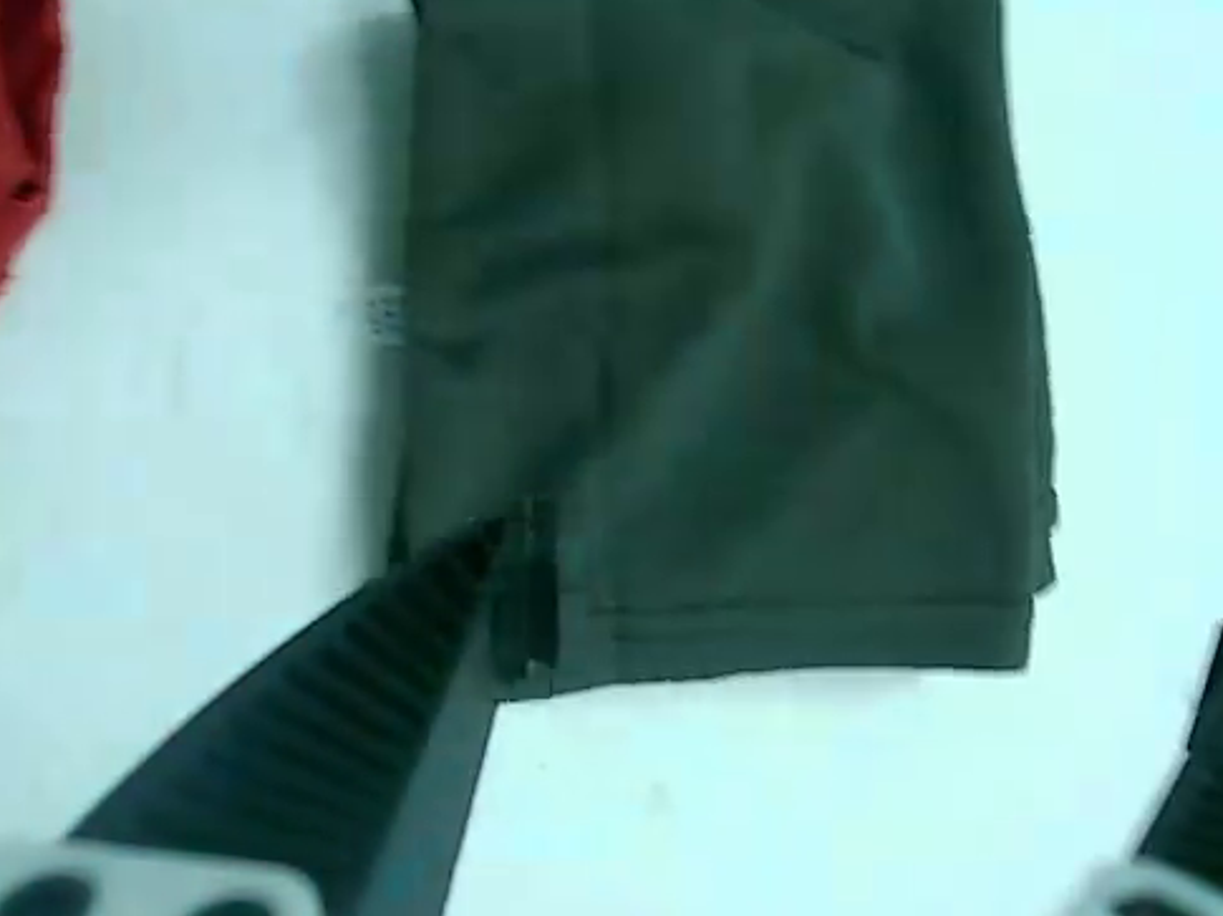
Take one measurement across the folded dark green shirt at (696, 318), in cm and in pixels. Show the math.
Physical size ≈ 15.2 cm
Opposite edges: (398, 330), (1041, 306)
Size in pixels = √((1041 - 398)² + (330 - 306)²) = 643 px
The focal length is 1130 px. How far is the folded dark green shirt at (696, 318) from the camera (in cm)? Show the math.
Distance from the camera = focal length × physical size / size in pixels = 1130 × 15.2 / 643 = 26.7 cm
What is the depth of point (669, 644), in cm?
25.1
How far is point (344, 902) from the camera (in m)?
0.078
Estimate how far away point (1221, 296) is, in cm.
31.2
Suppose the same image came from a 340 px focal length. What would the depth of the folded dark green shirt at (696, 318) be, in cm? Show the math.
Distance from the camera = focal length × physical size / size in pixels = 340 × 15.2 / 643 = 8.0 cm
